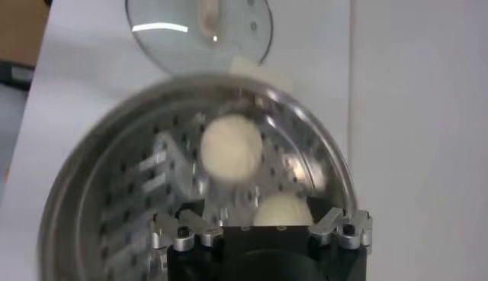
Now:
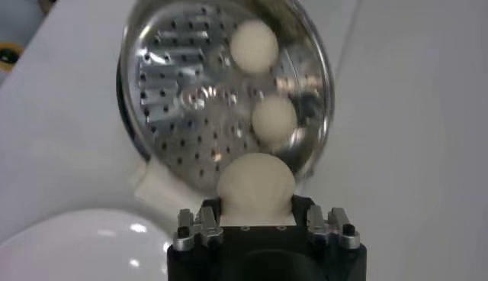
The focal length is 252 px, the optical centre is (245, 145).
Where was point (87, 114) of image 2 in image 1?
hidden
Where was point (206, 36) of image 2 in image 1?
[167, 158]
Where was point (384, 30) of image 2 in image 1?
[396, 22]
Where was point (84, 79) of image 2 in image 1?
hidden
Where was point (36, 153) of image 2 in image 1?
out of view
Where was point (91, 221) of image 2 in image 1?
out of view
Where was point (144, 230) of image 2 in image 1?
out of view
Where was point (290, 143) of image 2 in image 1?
hidden
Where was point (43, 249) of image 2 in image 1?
out of view
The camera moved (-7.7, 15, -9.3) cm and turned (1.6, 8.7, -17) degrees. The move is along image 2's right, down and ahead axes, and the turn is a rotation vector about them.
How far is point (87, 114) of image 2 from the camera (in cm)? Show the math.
Same point in image 1: hidden, so can't triangulate
Depth ≈ 41.8 cm
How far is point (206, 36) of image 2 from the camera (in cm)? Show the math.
Same point in image 1: (167, 158)
Lens distortion: small
Without the rotation = (167, 158) rotated by (-1.6, -8.7, 17) degrees = (122, 135)
Shift in y = 135 - 36 = 99 px
Pixels from centre = 135 - 145 = -10 px
Depth = (focal length × move down - pixels from centre × move ahead) / shift = (252 × 15 - (-10) × (-9.3)) / 99 = (3780 - 93) / 99 = 3687 / 99 = 37.2 cm
